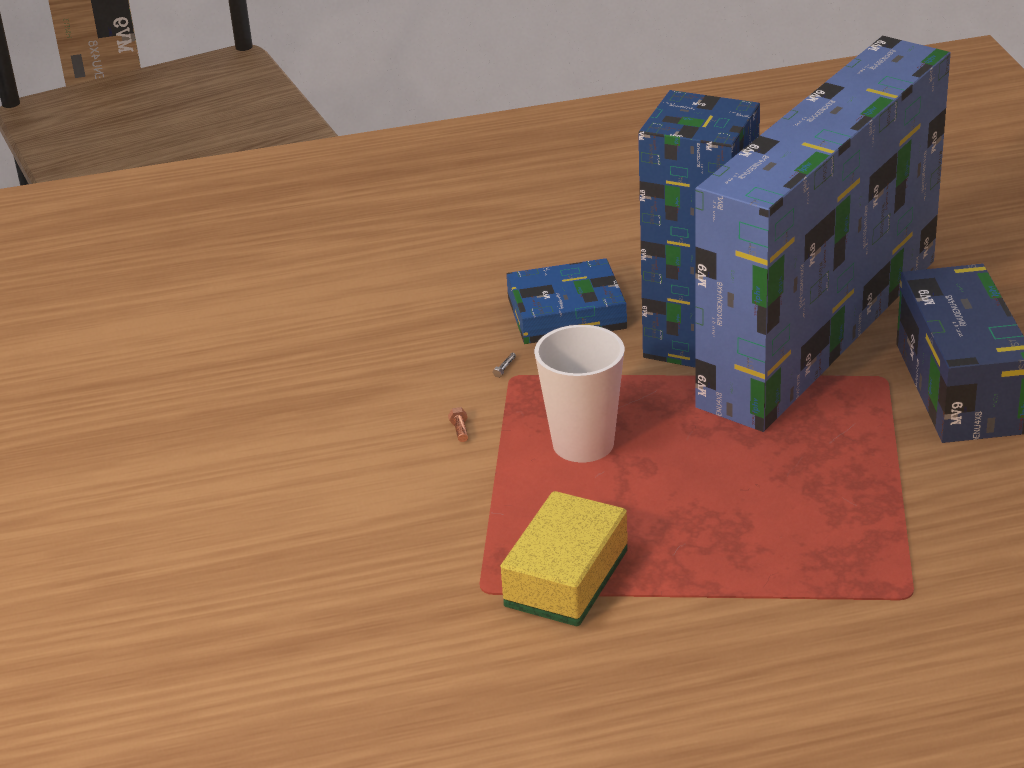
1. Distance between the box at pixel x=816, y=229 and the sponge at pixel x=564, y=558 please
0.32 m
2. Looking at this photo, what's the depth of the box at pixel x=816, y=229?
1.46 m
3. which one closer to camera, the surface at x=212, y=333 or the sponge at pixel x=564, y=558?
the sponge at pixel x=564, y=558
